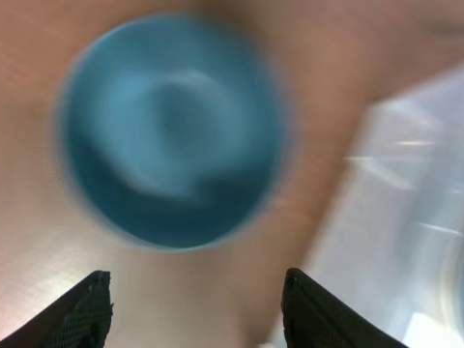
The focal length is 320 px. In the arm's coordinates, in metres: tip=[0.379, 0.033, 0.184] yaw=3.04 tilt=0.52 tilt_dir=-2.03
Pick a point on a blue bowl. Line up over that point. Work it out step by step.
Blue bowl: pixel (173, 127)
Where the gripper would land: (147, 219)
Error right in the picture ≈ 0.023 m
Error up in the picture ≈ 0.082 m
Picture right, in the arm's axes = (cos(yaw), sin(yaw)) = (cos(3.04), sin(3.04)) = (-0.995, 0.101)
Picture up, in the arm's axes = (-sin(yaw), cos(yaw)) = (-0.101, -0.995)
Move = error right × picture right + error up × picture up = 0.023 × (-0.995, 0.101) + 0.082 × (-0.101, -0.995) = (-0.031, -0.079) m
Target = tip + move = (0.379, 0.033) + (-0.031, -0.079) = (0.348, -0.046) m
Length of the move = √((-0.031)² + (-0.079)²) = 0.085 m
Lined up already (within 0.02 m)? 0.085 ≥ 0.02, so no
